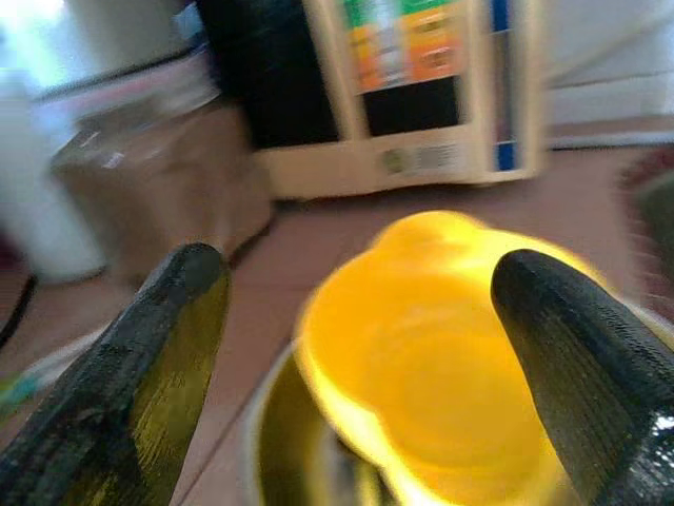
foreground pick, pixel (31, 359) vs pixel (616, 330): pixel (616, 330)
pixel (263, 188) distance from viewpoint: 13.2 inches
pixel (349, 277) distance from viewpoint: 7.4 inches
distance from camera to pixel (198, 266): 3.4 inches
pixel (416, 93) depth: 11.2 inches
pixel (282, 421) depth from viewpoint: 6.8 inches
